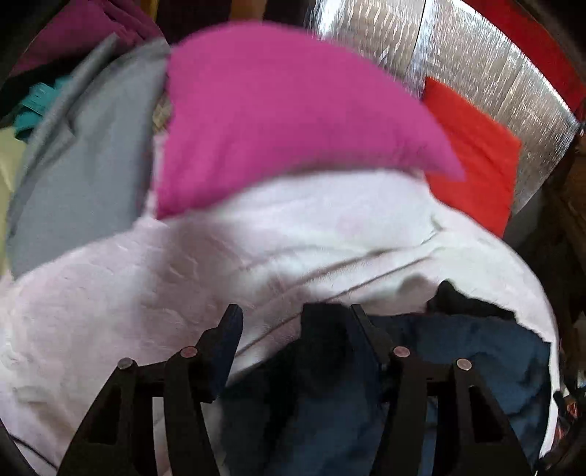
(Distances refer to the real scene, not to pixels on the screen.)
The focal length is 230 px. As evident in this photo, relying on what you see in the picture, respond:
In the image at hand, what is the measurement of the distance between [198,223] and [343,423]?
0.228m

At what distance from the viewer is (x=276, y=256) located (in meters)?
0.219

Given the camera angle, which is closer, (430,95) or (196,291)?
(196,291)

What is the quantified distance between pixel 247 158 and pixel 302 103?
0.066 metres

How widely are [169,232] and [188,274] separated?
65 mm

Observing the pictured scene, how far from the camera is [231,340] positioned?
9.3 centimetres

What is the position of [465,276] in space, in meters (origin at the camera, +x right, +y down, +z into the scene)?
(0.254, 0.040, 0.258)

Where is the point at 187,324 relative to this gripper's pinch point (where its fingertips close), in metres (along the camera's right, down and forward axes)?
(-0.082, 0.023, 0.024)

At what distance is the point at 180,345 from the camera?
14.3 cm

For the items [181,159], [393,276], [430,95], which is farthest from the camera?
[430,95]

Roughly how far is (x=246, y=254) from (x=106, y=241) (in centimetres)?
16.8

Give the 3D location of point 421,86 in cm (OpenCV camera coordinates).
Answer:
(37.1, -47.4, 44.0)

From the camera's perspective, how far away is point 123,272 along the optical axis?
173 millimetres

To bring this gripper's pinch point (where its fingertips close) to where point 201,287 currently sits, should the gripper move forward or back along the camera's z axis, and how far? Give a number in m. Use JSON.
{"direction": "forward", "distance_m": 0.048}

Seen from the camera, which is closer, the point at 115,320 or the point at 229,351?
the point at 229,351

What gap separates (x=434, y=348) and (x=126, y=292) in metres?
0.252

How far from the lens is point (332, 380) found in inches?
4.13

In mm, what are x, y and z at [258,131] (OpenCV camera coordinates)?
(-25, -88, 149)

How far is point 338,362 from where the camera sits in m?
0.113

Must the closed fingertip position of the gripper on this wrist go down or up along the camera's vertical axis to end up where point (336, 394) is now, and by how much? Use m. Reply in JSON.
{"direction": "down", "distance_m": 0.040}

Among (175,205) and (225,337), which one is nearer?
(225,337)

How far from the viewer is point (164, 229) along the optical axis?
21.8cm

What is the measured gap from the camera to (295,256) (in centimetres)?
22.5

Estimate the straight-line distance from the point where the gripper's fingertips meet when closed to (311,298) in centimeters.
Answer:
5.7

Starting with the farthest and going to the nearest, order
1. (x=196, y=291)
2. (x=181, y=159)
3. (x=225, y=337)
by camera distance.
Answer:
(x=196, y=291), (x=181, y=159), (x=225, y=337)

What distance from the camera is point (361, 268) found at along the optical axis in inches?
8.80

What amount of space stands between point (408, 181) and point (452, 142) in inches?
12.83
